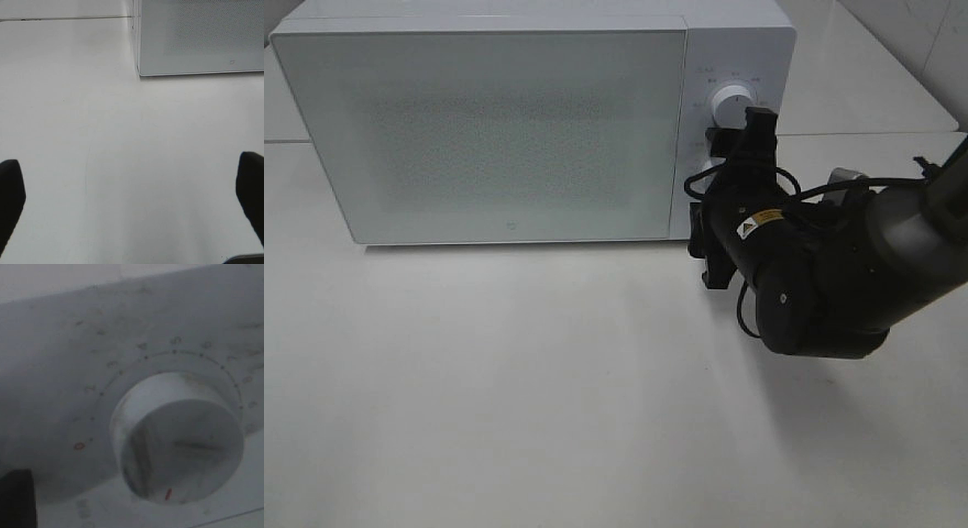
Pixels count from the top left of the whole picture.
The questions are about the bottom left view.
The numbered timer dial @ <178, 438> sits 5 inches from the camera.
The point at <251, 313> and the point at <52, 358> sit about 2 inches from each other.
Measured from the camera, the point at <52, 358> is 5 inches away.
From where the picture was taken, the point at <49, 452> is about 5 inches away.
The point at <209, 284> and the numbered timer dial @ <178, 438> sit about 2 inches from each other.
